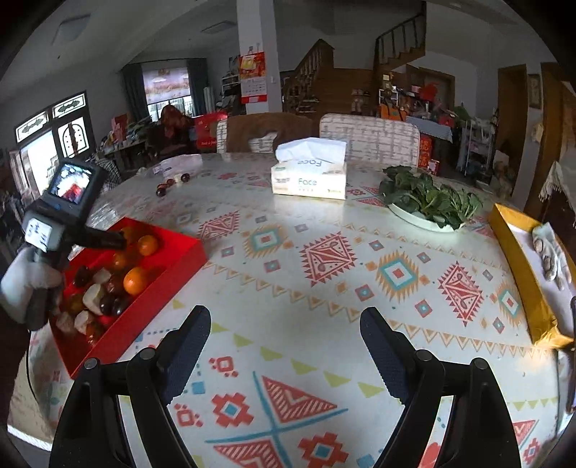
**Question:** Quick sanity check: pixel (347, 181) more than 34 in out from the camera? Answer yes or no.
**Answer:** No

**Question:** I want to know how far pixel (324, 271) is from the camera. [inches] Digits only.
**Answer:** 10.1

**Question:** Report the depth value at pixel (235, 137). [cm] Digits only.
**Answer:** 91.4

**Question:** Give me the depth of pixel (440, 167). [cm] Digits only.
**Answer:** 266.5

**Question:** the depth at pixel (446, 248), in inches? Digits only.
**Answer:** 10.6

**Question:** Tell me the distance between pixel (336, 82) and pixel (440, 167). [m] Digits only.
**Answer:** 2.286

